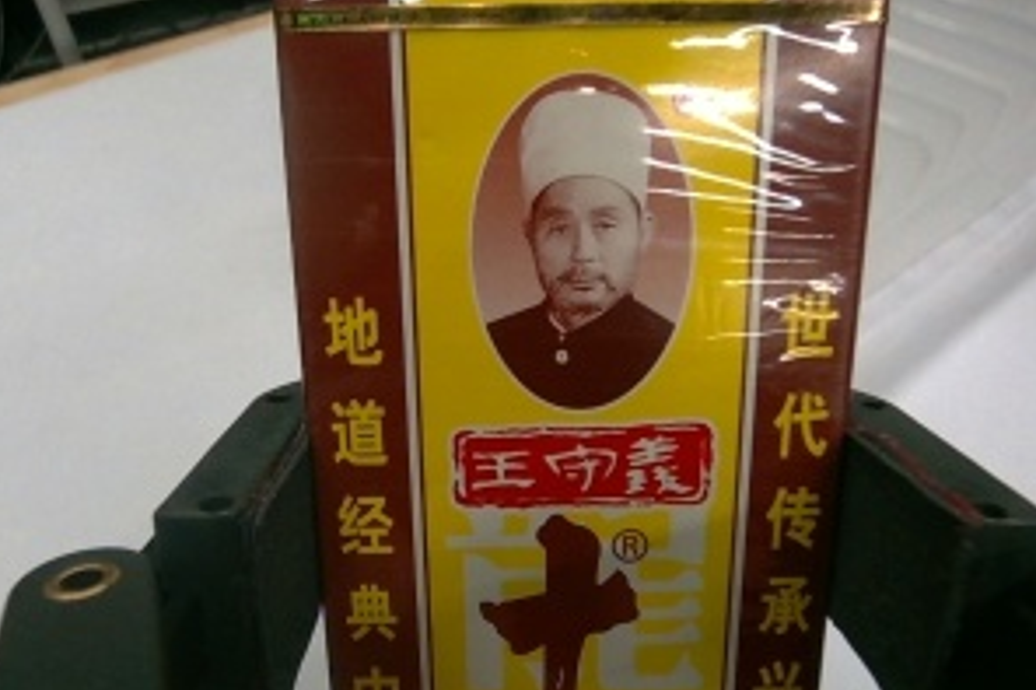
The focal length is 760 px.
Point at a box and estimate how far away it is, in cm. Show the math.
Location: (575, 408)
Edge pixels: (306, 388), (848, 388)
Apparent size = 848 − 306 = 542 px
Physical size ≈ 5.4 cm
Depth = focal length × physical size ÷ apparent size = 760 × 5.4 ÷ 542 = 7.6 cm
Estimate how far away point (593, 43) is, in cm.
6.6
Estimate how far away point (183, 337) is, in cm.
25.9
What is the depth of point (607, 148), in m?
0.069
